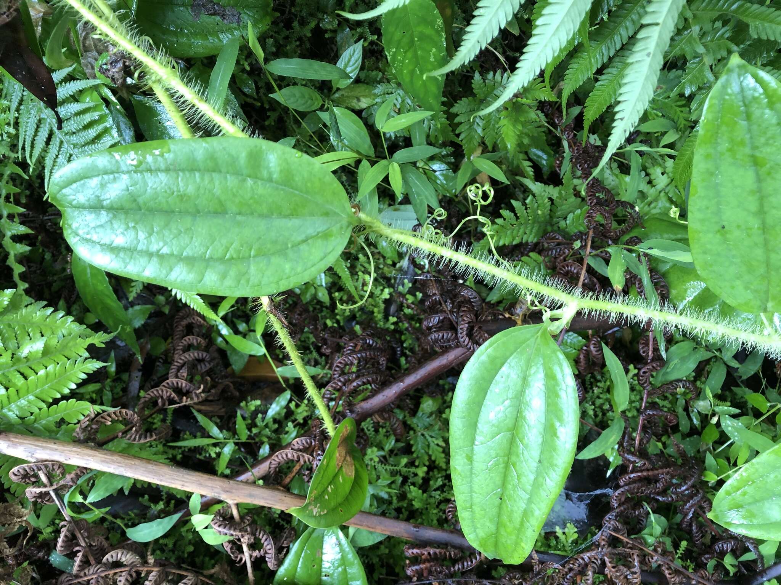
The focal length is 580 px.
Give me the depth of the hairy green stem @ column 300, row 366. Measure in meters. Tell me briefly.
Answer:
0.243 m from the camera.
camera to the point at column 498, row 63 distance pls
Measure in meters. Tell me briefly.
Answer:
0.278 m.
quick q: the point at column 474, row 334 under 0.52 m from the cam?
Answer:
Yes
Can you estimate how far the point at column 552, row 219 is from the hairy green stem @ column 300, row 366? Measure in meters. Tell me briefly.
Answer:
Around 0.140 m, point to point.
the depth at the point at column 419, row 450? Measure in meters. Tell me briefly.
Answer:
Looks like 0.281 m.
distance camera the point at column 552, row 219
Measure in meters. Tell me briefly.
Answer:
Approximately 0.282 m.
Estimate how far the point at column 419, row 450 lies from the point at column 498, row 63 in the physical scene. Measure in meters. Tell me briefly.
Answer:
Somewhere around 0.191 m.
